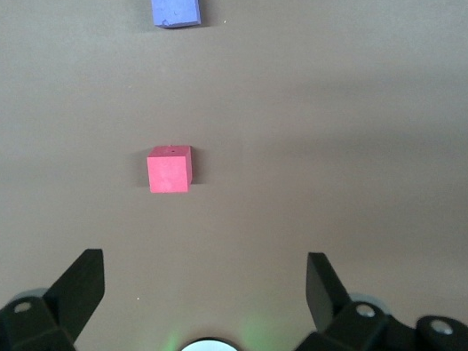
To get my fingers lined up with the red-pink cube at pixel <170, 169>, which way and how far do I move sideways?
(1) left 7.9 centimetres (2) right 7.9 centimetres
Answer: (1) left 7.9 centimetres
In gripper coordinates, how is the purple-blue cube at pixel <174, 3> offset from the fingertips?
(1) right 6.3 centimetres, up 22.4 centimetres and forward 32.6 centimetres (2) left 6.3 centimetres, down 22.4 centimetres and forward 32.6 centimetres (3) right 6.3 centimetres, down 22.4 centimetres and forward 32.6 centimetres (4) left 6.3 centimetres, up 22.4 centimetres and forward 32.6 centimetres
Answer: (4) left 6.3 centimetres, up 22.4 centimetres and forward 32.6 centimetres
If the hand keeps moving straight where it points, how far until the fingertips are level with the red-pink cube at pixel <170, 169>?
(1) 25.6 centimetres (2) 36.9 centimetres
Answer: (2) 36.9 centimetres
